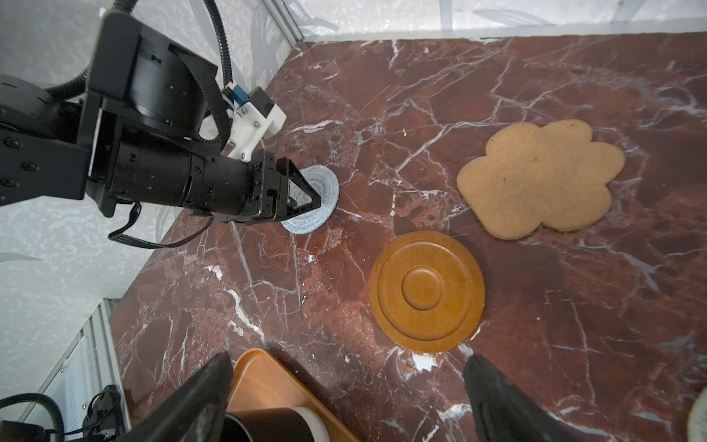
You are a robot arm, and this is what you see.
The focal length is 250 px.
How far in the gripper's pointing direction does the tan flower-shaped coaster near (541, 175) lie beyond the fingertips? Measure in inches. 6.5in
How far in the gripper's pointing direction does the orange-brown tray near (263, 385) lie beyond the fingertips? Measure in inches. 4.7in
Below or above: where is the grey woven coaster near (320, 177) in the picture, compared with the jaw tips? above
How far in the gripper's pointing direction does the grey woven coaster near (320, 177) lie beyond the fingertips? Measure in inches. 11.8in
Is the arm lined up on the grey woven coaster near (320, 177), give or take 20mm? nope
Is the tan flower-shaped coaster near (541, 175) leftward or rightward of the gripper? right
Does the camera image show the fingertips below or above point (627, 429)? above
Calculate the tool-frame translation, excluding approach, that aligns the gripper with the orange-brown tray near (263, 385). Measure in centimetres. 9.1cm to the left and 20.3cm down
